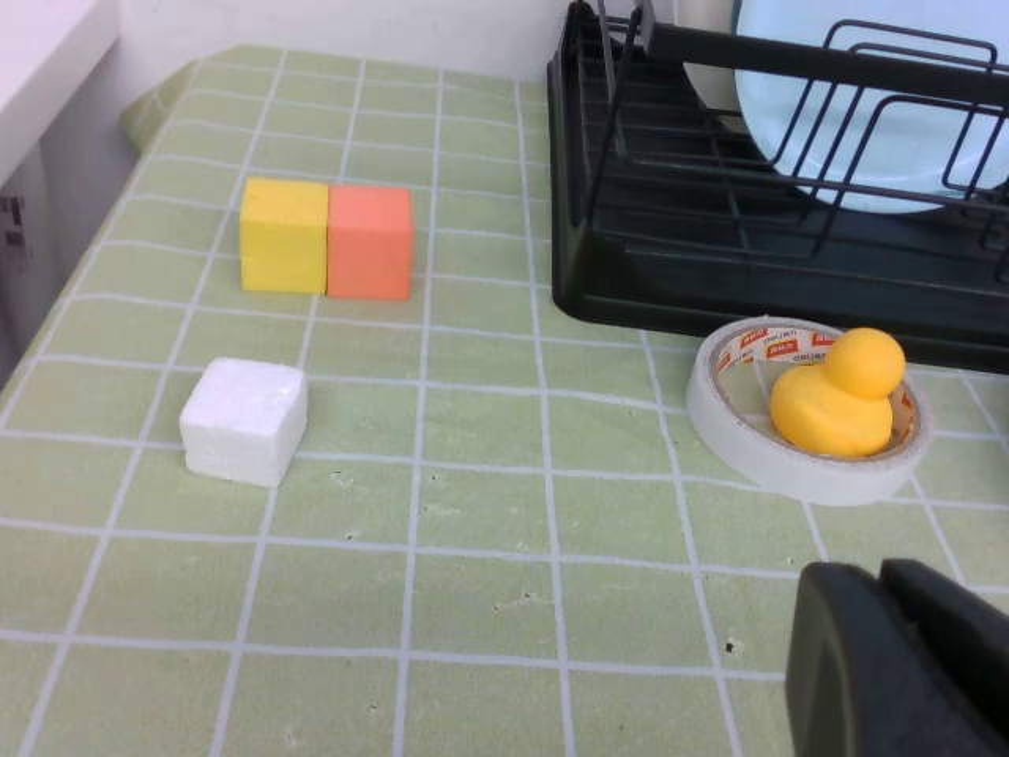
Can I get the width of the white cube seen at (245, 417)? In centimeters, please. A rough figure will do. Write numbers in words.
Five centimetres
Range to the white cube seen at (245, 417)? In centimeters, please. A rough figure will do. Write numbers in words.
Thirty-three centimetres
